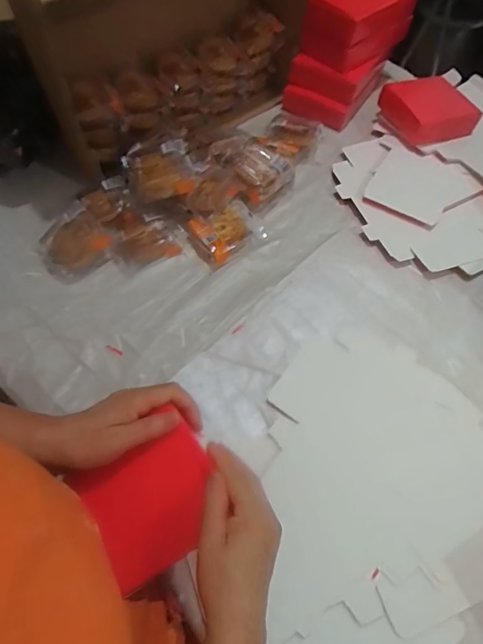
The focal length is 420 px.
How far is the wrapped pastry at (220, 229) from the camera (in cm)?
68.0
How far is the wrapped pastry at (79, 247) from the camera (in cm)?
64.9
